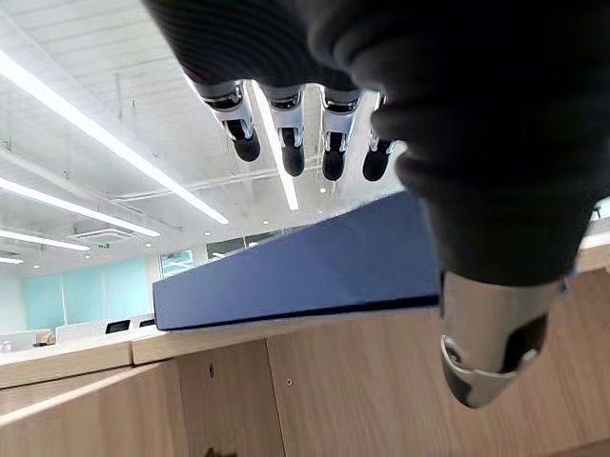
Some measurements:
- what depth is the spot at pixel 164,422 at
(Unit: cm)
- 16.7 cm
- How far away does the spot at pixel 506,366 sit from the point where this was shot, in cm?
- 7.2 cm
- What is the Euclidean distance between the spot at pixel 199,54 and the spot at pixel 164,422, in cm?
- 18.2 cm
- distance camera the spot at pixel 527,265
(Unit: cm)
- 5.9 cm
